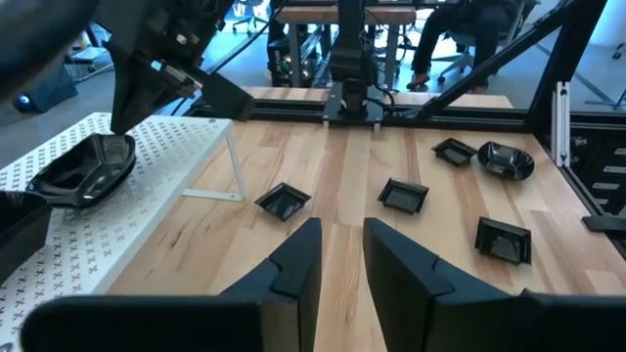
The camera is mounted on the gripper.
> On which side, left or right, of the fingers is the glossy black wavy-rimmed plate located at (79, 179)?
left
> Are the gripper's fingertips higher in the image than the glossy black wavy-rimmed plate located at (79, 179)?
no
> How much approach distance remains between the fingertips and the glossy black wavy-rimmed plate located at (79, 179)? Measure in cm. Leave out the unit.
19.3
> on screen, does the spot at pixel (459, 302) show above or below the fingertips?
below
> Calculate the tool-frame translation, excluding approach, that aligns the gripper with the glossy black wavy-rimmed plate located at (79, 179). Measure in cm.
24.2 left; 5.0 down
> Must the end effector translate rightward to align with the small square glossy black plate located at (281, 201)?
no
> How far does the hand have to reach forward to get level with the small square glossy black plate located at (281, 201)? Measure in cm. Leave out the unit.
34.6
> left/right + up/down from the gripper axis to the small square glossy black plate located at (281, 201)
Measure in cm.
6.3 left; 14.2 down
